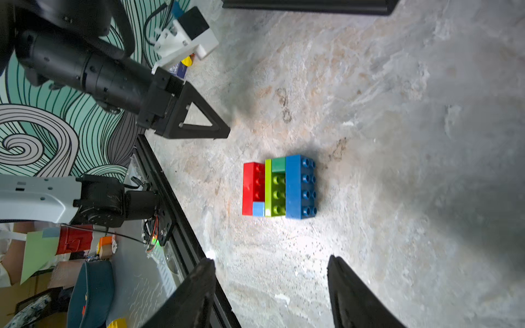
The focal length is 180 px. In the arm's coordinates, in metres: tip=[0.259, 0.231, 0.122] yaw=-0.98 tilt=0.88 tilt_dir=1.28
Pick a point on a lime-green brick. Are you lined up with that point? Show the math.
Lime-green brick: pixel (274, 179)
Where the gripper would land if lowered straight down: (339, 233)
Gap right in the image ≈ -0.060 m
Gap up in the image ≈ 0.051 m
Image right, in the arm's axes = (cos(yaw), sin(yaw)) = (cos(-0.98), sin(-0.98)) = (0.557, -0.830)
Image up, in the arm's axes = (-sin(yaw), cos(yaw)) = (0.830, 0.557)
Move = gap right * image right + gap up * image up = -0.060 * (0.557, -0.830) + 0.051 * (0.830, 0.557) = (0.009, 0.078) m
Target = tip + move = (0.259, 0.231) + (0.009, 0.078) = (0.268, 0.309) m
Distance to move = sqrt(0.009^2 + 0.078^2) = 0.079 m
Lined up (within 0.02 m)? 0.079 >= 0.02, so no
